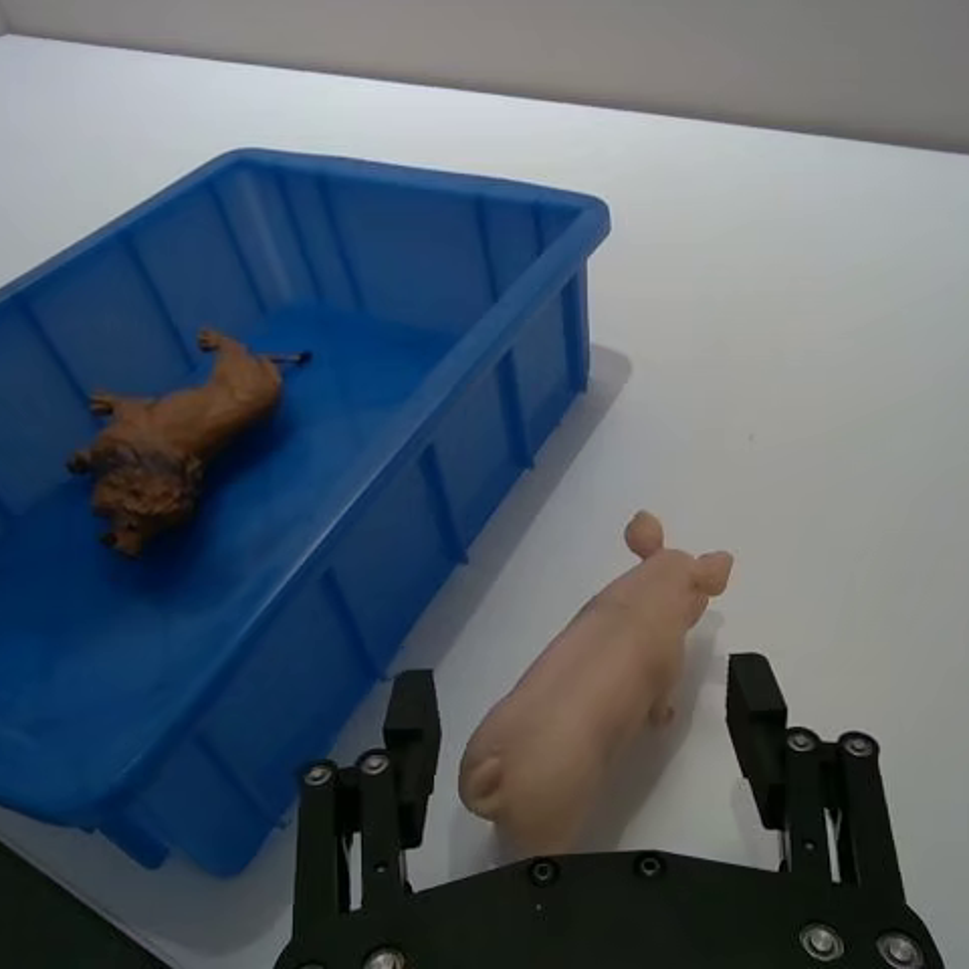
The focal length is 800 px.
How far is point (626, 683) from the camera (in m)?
0.181
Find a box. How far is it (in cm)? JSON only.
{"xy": [523, 196], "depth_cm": 28.8}
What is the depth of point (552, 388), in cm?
29.1
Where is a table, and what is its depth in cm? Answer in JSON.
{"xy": [967, 386], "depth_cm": 30.2}
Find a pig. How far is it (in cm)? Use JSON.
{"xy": [614, 640], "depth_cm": 18.4}
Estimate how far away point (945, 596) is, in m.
0.239
